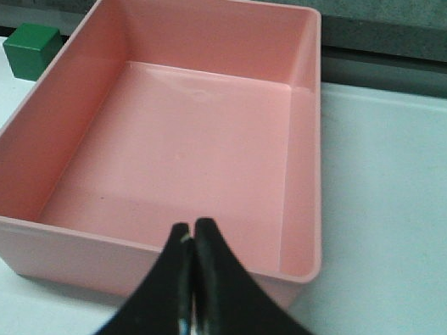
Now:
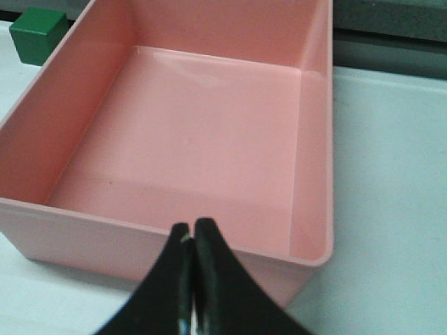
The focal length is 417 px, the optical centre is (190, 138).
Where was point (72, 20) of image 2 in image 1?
[67, 36]
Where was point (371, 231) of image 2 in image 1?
[360, 245]
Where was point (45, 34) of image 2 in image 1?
[38, 49]
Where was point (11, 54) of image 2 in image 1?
[4, 69]
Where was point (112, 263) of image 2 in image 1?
[104, 279]
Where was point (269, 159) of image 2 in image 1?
[260, 174]
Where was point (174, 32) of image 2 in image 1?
[166, 48]
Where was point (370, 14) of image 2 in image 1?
[357, 33]
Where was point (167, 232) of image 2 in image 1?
[159, 249]
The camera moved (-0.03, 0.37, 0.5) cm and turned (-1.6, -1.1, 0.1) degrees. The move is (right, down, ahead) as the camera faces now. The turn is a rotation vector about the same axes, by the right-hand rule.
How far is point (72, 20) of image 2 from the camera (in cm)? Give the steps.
Same point in image 1: (67, 36)
Lens distortion: small
With the camera's turn undone = (67, 36) rotated by (1.6, 1.1, -0.1) degrees = (75, 24)
Parallax in y = 24 - 20 = 4 px, too small to triangulate
Depth by eye ≈ 55.7 cm
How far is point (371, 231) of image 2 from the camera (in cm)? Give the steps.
Same point in image 1: (360, 245)
Lens distortion: small
With the camera's turn undone = (360, 245) rotated by (1.6, 1.1, -0.1) degrees = (368, 233)
Parallax in x = 368 - 371 = -3 px, too small to triangulate
Depth by eye ≈ 36.8 cm
